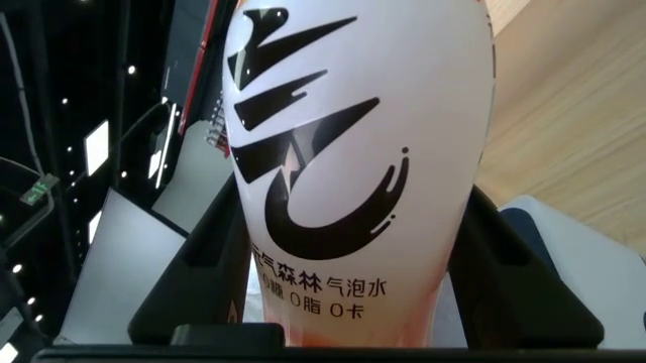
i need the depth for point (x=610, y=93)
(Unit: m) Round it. 0.20 m
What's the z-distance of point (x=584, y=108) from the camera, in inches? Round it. 9 in
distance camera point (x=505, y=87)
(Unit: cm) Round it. 31 cm
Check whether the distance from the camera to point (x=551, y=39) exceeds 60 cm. nope
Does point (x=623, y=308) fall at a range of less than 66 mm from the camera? nope
